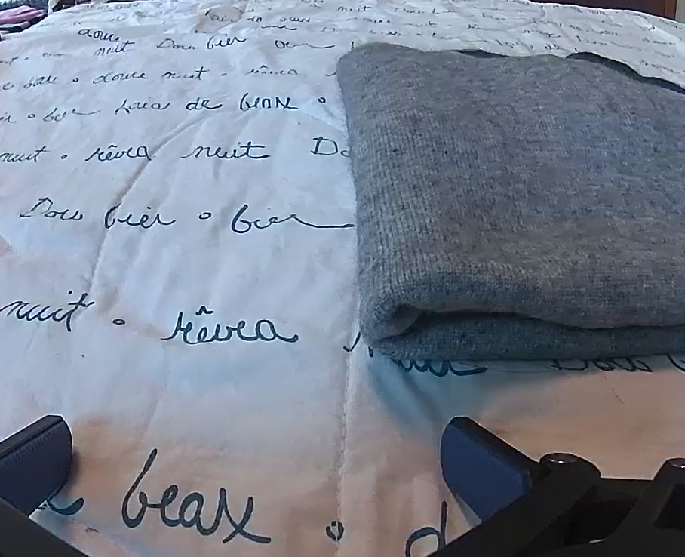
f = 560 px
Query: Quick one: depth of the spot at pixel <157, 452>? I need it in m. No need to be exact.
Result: 0.14 meters
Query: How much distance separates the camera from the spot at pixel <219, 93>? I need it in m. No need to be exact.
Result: 0.36 meters
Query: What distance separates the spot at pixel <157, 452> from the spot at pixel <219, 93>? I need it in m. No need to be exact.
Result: 0.28 meters
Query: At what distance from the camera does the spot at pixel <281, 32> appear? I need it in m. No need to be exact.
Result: 0.47 meters
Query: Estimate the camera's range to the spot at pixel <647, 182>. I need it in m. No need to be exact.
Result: 0.20 meters
